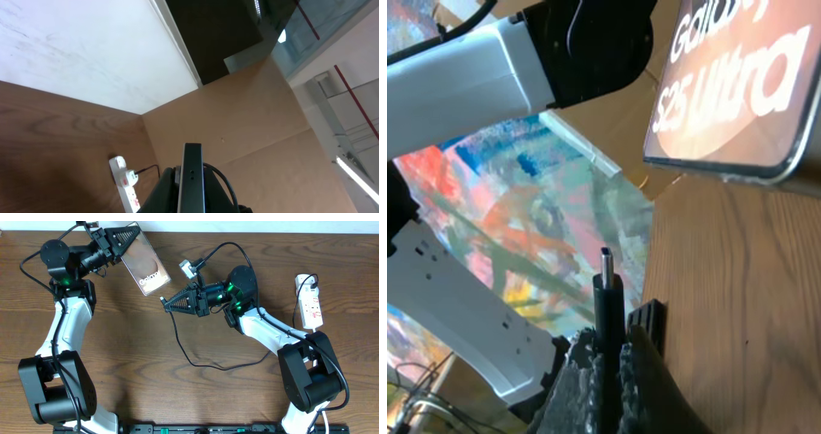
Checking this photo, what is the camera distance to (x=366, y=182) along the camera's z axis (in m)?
2.34

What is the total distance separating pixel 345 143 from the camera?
2725 millimetres

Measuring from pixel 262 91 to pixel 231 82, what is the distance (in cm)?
16.2

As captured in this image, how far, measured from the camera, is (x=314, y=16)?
98.93 inches

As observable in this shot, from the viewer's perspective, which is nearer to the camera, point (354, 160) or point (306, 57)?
point (306, 57)

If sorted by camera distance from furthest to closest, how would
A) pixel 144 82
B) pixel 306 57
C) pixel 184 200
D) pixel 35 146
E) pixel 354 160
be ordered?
pixel 354 160, pixel 306 57, pixel 144 82, pixel 35 146, pixel 184 200

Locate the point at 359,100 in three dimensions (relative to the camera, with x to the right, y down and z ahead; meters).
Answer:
(2.169, -0.075, 2.533)

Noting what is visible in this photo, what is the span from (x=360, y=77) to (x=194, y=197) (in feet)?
10.94

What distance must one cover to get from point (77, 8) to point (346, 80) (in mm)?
3173

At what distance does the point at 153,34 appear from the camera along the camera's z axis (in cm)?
48.1

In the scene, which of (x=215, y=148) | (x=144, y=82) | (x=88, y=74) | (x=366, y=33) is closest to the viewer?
(x=88, y=74)

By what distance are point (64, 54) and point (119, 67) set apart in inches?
6.01

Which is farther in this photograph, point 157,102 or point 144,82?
point 157,102

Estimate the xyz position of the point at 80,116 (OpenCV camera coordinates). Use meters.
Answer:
(-0.337, 0.032, 0.617)

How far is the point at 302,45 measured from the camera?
9.703ft

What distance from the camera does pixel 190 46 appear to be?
0.76 metres

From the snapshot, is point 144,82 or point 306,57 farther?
point 306,57

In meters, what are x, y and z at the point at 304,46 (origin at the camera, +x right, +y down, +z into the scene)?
(1.689, -0.870, 2.914)

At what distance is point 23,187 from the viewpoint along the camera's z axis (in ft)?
1.21

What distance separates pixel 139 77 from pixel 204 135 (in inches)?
19.55

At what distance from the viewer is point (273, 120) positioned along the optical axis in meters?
0.96

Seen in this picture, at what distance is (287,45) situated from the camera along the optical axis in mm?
3172

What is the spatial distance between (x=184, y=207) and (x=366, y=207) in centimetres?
375.0
